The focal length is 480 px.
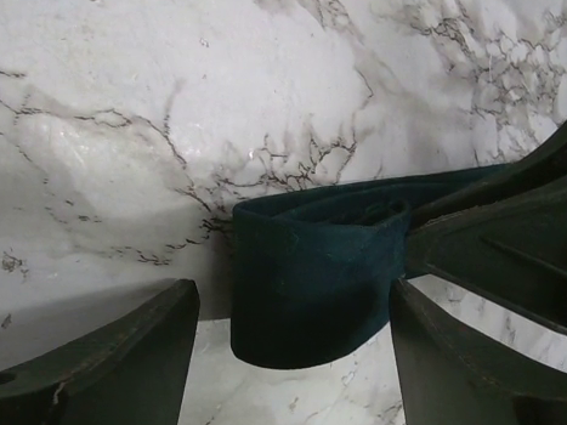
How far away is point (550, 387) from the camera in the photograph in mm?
65

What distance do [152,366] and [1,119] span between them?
7.0 cm

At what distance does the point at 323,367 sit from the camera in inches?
8.32

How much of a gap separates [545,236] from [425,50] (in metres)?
0.120

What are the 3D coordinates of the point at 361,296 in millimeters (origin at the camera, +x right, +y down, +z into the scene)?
(26, 28, 157)

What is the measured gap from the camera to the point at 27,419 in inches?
2.40

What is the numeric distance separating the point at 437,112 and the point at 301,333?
17.2 cm

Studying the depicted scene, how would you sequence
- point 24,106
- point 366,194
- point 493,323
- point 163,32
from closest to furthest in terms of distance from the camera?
1. point 24,106
2. point 163,32
3. point 366,194
4. point 493,323

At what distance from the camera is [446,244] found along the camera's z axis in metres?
0.200

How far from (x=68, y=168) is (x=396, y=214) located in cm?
12.1

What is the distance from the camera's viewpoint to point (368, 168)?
0.225 meters

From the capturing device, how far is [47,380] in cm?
7.6

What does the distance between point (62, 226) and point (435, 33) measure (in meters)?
0.219

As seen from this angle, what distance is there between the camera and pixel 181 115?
0.505 ft

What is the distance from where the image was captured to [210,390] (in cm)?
16.8

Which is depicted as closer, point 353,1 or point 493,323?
point 353,1

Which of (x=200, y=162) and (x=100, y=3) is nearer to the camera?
(x=100, y=3)

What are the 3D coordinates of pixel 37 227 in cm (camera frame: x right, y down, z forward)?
(-6.3, 0.4, 12.6)

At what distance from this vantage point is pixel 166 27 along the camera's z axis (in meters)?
0.149

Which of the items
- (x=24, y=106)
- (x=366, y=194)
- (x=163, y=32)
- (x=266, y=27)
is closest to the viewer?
(x=24, y=106)

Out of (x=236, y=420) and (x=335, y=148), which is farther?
(x=335, y=148)

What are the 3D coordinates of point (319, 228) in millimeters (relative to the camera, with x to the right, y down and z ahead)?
(11, 5, 142)

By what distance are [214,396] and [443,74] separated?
21.2 cm
